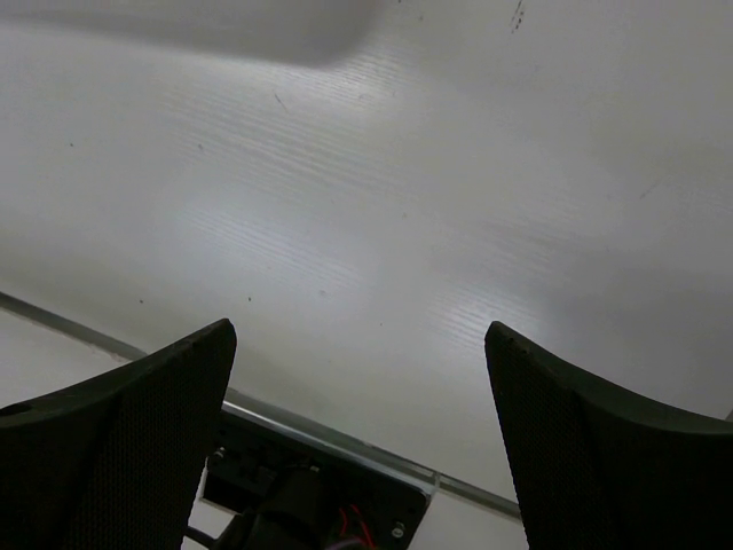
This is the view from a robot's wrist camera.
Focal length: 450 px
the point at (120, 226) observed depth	36.7 centimetres
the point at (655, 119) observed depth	26.2 centimetres
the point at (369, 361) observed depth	35.9 centimetres
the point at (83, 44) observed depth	32.2 centimetres
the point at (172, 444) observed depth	10.3 centimetres
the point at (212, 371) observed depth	12.7 centimetres
